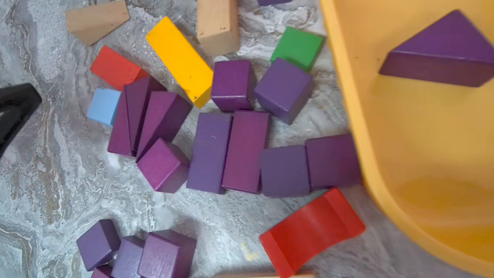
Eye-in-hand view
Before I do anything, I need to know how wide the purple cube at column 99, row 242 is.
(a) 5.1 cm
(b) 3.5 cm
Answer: b
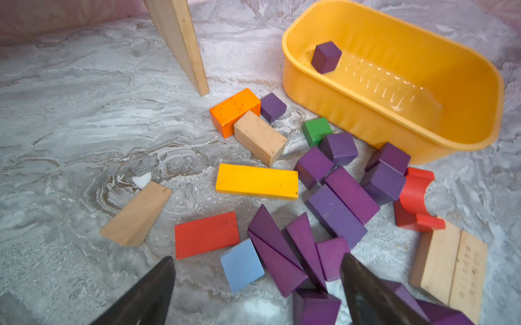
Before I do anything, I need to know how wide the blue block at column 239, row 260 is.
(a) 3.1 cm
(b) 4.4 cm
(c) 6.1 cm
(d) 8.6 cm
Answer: a
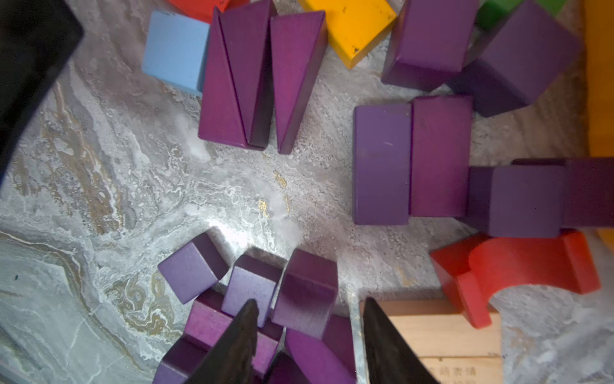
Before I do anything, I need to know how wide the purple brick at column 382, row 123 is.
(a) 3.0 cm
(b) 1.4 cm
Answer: a
